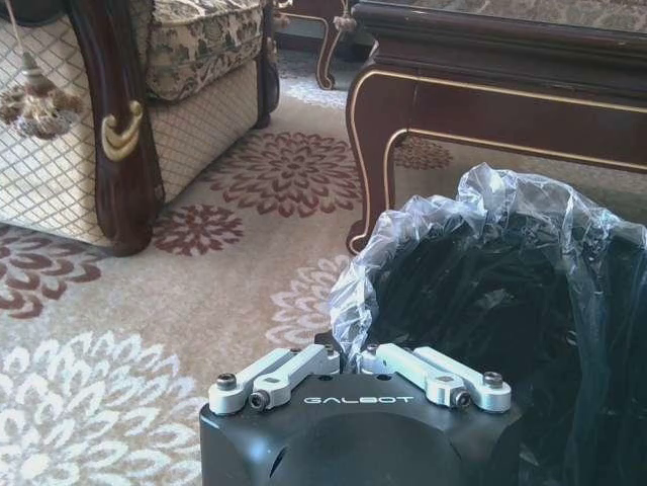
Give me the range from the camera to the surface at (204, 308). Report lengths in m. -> 0.777 meters
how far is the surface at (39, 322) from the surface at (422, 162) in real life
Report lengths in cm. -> 118.6 centimeters
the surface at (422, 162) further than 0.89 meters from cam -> yes
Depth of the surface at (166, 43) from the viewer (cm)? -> 78.6 centimeters
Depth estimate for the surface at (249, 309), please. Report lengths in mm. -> 784 millimeters
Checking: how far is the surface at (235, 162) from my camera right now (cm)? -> 128.8 centimeters
